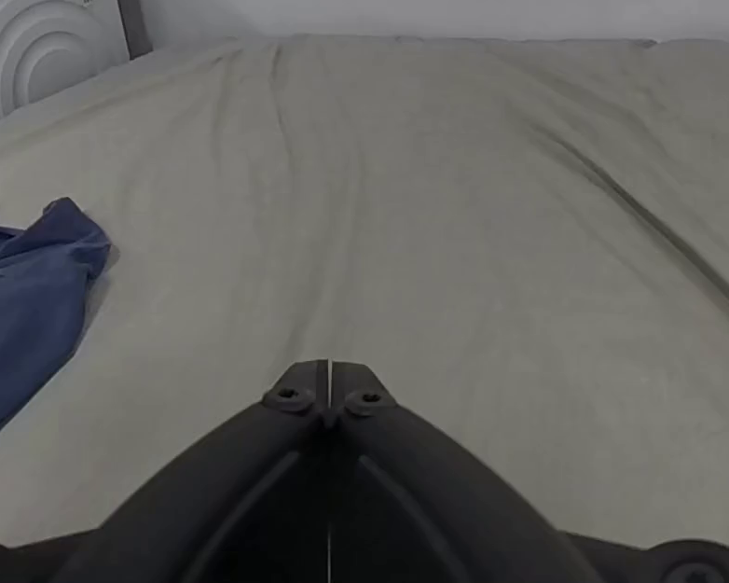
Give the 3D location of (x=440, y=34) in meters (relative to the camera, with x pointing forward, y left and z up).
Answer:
(1.044, -0.174, 0.545)

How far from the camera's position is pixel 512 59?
0.774 meters

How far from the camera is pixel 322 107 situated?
0.669 meters

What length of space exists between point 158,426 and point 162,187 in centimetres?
31.3

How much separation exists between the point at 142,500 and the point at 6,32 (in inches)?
48.58

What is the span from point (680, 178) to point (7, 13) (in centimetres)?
125.5

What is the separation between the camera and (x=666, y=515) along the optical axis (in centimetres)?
22.6

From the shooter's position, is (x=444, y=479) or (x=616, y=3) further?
(x=616, y=3)

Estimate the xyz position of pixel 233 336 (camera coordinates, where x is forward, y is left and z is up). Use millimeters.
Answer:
(354, 87, -32)

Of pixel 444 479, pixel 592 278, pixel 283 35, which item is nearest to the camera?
pixel 444 479

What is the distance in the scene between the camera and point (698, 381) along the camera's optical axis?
0.908 feet

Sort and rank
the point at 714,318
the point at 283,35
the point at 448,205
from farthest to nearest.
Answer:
1. the point at 283,35
2. the point at 448,205
3. the point at 714,318

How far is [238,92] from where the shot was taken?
76.3cm

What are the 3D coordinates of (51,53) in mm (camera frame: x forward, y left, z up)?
(1008, 742, 518)

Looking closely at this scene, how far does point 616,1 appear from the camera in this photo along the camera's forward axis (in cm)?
86.9

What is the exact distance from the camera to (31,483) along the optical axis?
262mm

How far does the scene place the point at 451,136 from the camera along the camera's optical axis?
55.1cm

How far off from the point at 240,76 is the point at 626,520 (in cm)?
85.8

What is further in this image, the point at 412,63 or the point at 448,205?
the point at 412,63

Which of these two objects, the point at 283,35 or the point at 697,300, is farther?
the point at 283,35

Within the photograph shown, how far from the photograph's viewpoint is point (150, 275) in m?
0.411

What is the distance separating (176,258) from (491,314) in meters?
0.255

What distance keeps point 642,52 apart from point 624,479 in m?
0.792
